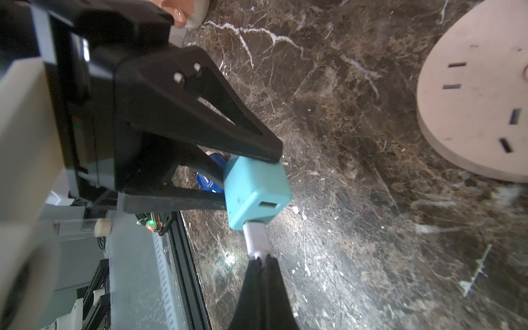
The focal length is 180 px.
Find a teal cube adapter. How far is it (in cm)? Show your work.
Pixel: (257, 190)
Endpoints: (253, 159), (262, 222)
Size in pixels = √((262 - 253)² + (222 - 159)²) = 64 px
Real size ≈ 3.5 cm
Depth = focal length × real size / size in pixels = 180 × 3.5 / 64 = 9.8 cm
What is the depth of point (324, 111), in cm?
19.6
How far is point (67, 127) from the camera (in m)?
0.082
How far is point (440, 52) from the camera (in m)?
0.118
